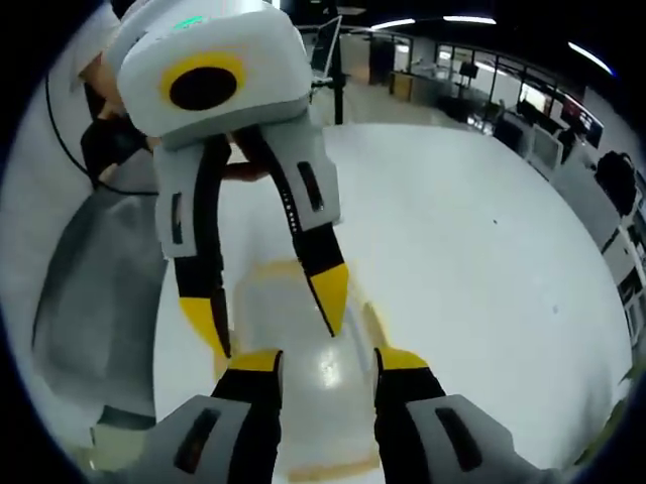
is the camera less than 4 in away from pixel (367,383)
A) No B) Yes
A
Let me know the depth of pixel (211,344).
A) 2.2 in B) 4.2 in C) 8.2 in D) 16.0 in
B
Find the distance between pixel (212,210) and the camera.
A) 6.3 in B) 4.4 in
B
Depth check: which is nearer the camera, pixel (355,206) or pixel (447,182)?
A) pixel (355,206) B) pixel (447,182)
A
how far apart pixel (212,210) and pixel (211,344)
A) 3.2 in B) 6.1 in
A
In this picture, how far from the camera is pixel (288,85)?
A) 0.7 in B) 0.3 in C) 1.3 in D) 2.6 in
D
depth of pixel (379,86)
A) 85.2 in B) 167.3 in
B
Taking depth into account, what's the distance between pixel (355,206) and pixel (367,383)?
A) 10.2 in B) 6.0 in
A
